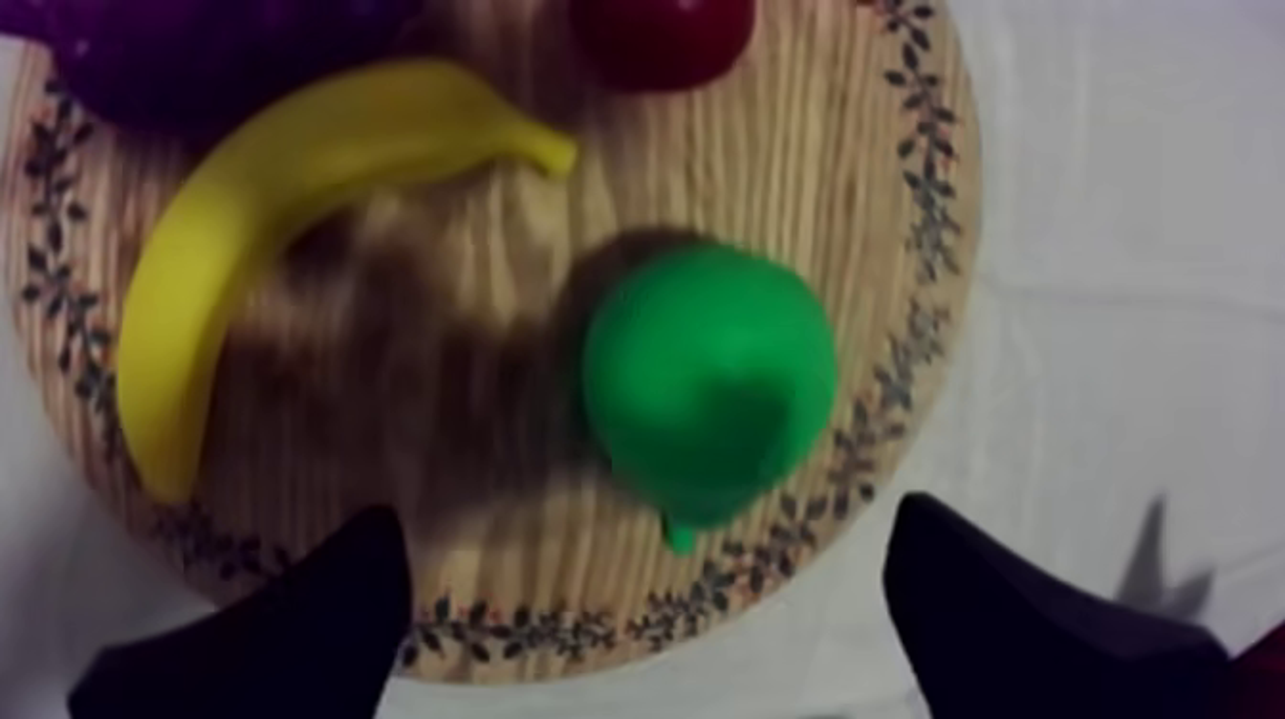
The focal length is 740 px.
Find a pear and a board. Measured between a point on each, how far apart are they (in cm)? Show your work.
Pear: pixel (708, 383), depth ≈ 18.0 cm
Board: pixel (853, 171), depth ≈ 23.5 cm
Difference across the image ≈ 8.8 cm
Depth difference = 23.5 - 18.0 = 5.5 cm
Total distance = sqrt(difference across the image^2 + depth difference^2) = sqrt(8.8^2 + 5.5^2) = 10.4 cm
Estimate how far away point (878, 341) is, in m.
0.244
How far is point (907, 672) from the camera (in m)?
0.295
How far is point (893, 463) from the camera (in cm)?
25.0
